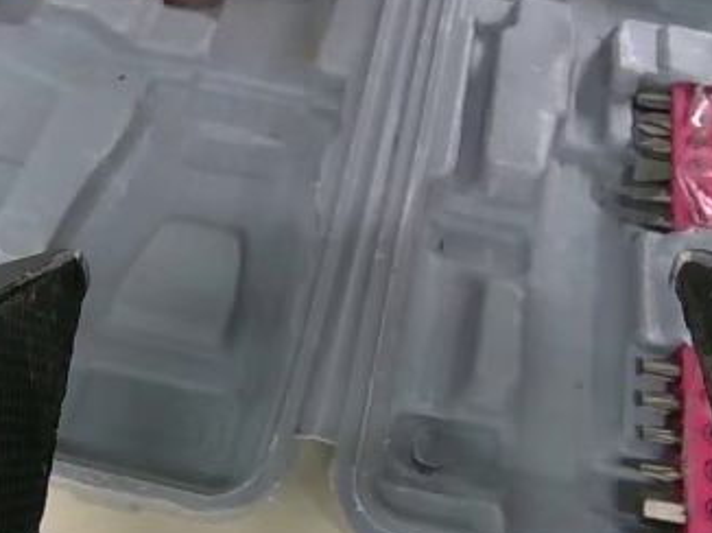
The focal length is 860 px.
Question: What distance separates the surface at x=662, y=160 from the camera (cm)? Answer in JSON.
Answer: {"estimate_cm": 22.3}

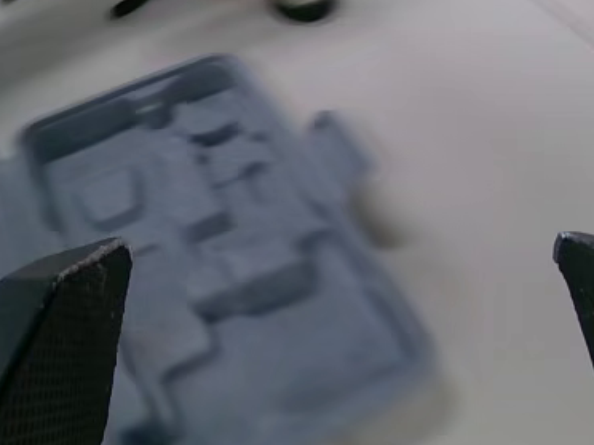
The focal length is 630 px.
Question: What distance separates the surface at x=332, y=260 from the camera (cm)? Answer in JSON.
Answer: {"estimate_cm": 26.2}

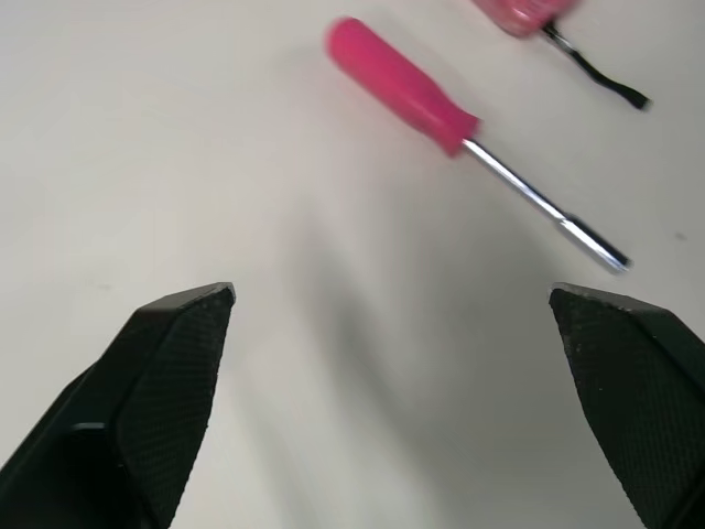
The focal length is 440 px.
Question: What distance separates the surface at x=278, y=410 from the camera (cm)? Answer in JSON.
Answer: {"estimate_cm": 16.6}

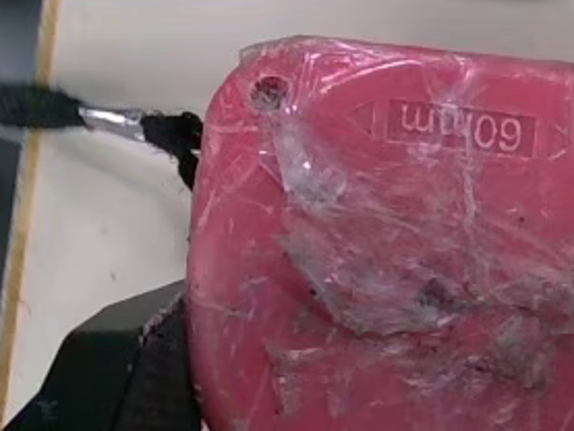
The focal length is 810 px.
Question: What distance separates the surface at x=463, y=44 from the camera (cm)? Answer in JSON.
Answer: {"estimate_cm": 10.9}

